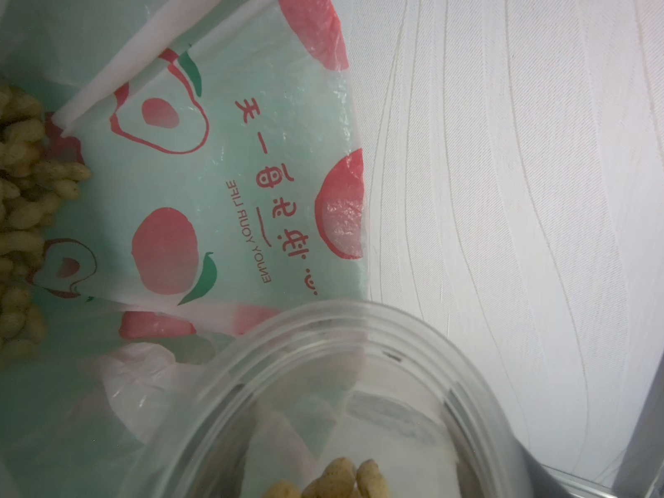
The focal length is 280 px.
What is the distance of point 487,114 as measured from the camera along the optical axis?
0.328 meters

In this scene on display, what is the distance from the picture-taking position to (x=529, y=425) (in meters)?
0.474

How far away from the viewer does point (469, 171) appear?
36.3 cm

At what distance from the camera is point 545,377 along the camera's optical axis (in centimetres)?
42.1

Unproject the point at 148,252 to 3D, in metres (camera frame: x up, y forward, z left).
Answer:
(-0.002, 0.195, 0.123)

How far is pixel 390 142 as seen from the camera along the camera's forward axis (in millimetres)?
404

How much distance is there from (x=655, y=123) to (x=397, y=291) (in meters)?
0.368

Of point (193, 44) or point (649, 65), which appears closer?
point (193, 44)

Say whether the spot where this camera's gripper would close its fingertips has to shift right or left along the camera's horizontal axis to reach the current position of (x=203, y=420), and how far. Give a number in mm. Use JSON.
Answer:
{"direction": "left", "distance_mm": 44}

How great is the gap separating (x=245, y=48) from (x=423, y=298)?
0.434 metres

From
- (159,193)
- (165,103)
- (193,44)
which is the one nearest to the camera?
(193,44)

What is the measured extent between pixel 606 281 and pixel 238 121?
0.442 meters

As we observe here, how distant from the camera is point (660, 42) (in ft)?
0.770

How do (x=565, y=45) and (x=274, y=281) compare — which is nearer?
(x=274, y=281)

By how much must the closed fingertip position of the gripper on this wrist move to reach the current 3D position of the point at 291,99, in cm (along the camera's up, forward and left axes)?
(12.3, 5.2, 2.7)

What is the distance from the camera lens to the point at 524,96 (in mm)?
302

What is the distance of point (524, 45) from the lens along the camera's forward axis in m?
0.286

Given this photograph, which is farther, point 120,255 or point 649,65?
point 649,65

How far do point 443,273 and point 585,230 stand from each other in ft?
0.601

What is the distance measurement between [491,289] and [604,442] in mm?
286

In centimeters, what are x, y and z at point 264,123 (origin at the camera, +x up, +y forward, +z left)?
(6.6, 15.7, 3.7)

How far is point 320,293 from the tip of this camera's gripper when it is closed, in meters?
0.087

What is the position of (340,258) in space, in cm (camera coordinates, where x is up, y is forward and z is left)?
(-0.5, 17.1, -0.6)

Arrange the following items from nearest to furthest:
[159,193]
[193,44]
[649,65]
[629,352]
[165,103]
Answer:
[193,44] → [165,103] → [159,193] → [649,65] → [629,352]

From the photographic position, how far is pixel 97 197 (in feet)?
0.634

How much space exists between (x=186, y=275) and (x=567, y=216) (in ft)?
1.343

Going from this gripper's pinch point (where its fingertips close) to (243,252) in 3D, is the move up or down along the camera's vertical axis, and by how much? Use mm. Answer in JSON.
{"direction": "up", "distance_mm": 47}
